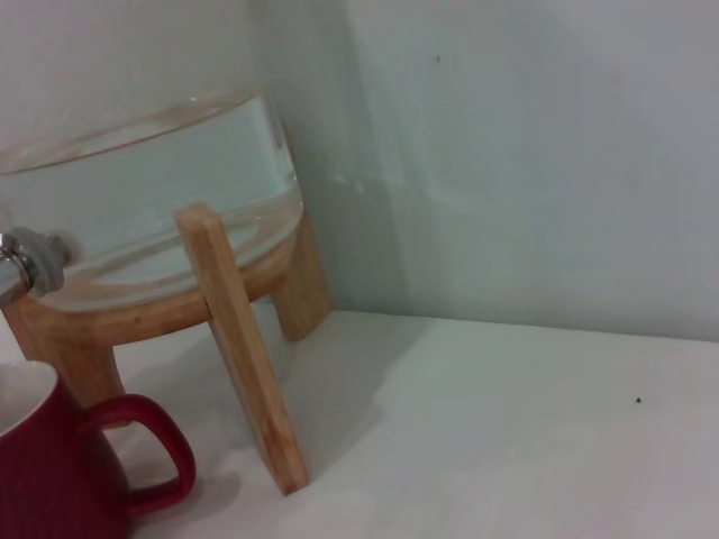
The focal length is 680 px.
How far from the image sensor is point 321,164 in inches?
17.75

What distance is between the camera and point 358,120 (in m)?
0.420

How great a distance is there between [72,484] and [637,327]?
0.303 meters

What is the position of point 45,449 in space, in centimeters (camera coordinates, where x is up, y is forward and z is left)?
(-7.2, 28.0, 13.1)

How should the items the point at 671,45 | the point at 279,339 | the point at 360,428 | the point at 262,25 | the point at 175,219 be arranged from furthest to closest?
the point at 279,339 → the point at 262,25 → the point at 360,428 → the point at 671,45 → the point at 175,219

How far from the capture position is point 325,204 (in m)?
0.466

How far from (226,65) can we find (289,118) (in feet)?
0.439

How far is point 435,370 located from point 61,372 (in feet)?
0.724

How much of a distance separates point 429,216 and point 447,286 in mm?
51

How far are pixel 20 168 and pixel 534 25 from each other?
250mm

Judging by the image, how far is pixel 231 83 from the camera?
1.034 ft

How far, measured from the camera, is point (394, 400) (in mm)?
385

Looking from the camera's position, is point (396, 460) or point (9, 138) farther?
point (396, 460)

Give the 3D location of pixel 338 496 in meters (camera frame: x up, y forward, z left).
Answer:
(-0.106, 0.323, 0.014)

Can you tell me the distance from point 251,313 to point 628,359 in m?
0.210

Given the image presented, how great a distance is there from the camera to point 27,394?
0.318 metres

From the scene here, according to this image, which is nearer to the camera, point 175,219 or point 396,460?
point 175,219

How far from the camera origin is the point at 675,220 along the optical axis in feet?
1.162

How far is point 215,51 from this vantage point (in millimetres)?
309

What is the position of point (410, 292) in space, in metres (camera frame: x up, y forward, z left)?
(-0.013, 0.465, -0.030)

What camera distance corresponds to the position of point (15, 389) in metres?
0.323

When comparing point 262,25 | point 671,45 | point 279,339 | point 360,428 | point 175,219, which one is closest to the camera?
point 175,219

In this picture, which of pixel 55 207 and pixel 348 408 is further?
pixel 348 408
